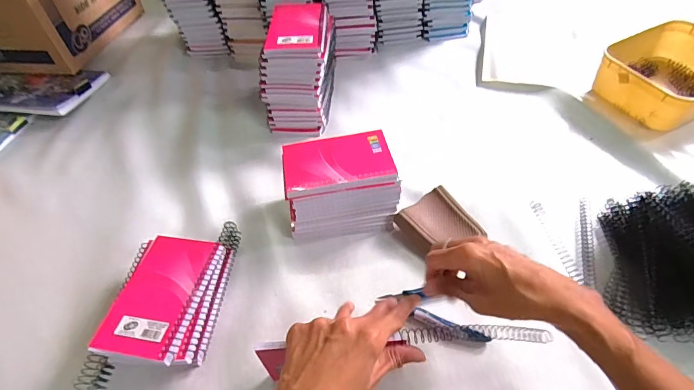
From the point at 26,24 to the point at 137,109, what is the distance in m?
0.238

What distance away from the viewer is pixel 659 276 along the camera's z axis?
0.394 m

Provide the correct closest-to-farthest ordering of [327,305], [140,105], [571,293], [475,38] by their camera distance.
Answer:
[571,293], [327,305], [140,105], [475,38]

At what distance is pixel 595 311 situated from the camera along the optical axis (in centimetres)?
27.8

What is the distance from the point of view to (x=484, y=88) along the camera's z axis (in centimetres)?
67.9

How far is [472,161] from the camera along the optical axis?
21.94 inches

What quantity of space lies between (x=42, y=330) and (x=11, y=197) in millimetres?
257

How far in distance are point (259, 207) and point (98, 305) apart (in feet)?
0.726

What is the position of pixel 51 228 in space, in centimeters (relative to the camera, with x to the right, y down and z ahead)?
(-39.9, 4.5, 51.6)

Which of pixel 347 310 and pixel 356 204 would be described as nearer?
pixel 347 310

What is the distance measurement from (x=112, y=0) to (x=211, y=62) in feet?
1.004

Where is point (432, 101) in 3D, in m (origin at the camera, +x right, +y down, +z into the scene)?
(0.148, -0.162, 0.663)

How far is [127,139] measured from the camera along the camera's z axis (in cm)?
63.5

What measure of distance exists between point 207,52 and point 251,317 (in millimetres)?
608

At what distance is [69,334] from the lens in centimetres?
42.7

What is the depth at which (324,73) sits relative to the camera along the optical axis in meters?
0.553

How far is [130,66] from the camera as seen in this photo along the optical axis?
0.802 metres

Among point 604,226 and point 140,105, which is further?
point 140,105

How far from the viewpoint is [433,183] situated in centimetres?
53.5

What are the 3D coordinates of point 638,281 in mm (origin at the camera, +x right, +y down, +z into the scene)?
(309, 91, 405)

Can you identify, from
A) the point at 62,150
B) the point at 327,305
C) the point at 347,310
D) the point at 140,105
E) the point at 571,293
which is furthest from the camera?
the point at 140,105

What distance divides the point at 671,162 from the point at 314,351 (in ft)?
1.856

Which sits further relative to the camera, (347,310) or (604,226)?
(604,226)
